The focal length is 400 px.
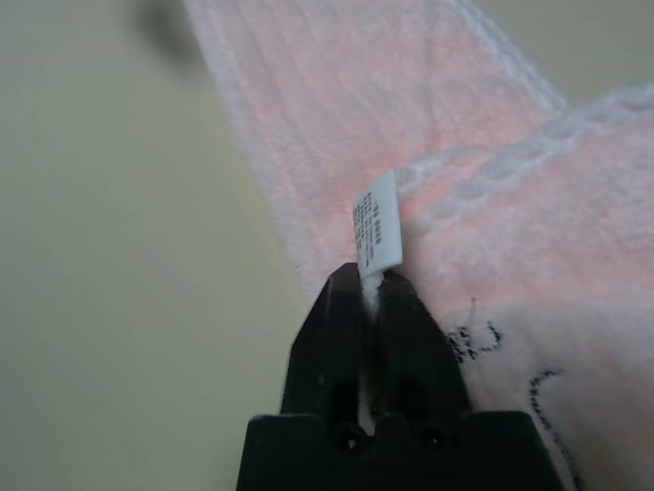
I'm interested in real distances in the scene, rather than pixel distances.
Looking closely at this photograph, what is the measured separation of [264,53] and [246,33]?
0.065ft

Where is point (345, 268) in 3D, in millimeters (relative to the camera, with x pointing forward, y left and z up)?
(118, -7, -7)

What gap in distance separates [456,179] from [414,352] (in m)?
0.064

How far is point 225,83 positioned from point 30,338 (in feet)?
0.427

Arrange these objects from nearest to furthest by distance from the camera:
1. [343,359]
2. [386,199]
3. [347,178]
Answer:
[343,359] → [386,199] → [347,178]

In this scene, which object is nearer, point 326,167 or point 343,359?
point 343,359

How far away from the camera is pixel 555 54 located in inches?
7.10

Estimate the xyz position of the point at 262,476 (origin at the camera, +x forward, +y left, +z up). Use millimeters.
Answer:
(57, 8, -33)

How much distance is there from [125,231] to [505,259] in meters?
0.135

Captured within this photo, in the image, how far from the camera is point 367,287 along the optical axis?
0.362ft

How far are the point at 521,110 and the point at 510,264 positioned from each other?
0.082 m

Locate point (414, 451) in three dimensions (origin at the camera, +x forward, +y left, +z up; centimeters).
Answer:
(5.9, -1.4, -3.1)

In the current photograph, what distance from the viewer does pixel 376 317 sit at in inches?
4.00

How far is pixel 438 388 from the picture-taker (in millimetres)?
75

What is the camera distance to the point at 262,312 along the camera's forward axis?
138 millimetres

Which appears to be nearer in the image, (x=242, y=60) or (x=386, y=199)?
(x=386, y=199)

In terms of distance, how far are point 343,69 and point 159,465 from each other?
0.165 metres

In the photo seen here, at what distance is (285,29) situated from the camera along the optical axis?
0.632 feet

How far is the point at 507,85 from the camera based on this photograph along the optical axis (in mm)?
164

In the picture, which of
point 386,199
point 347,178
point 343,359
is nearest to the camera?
point 343,359

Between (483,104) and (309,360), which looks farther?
(483,104)

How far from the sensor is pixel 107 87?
0.189 meters

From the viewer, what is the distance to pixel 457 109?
159 millimetres
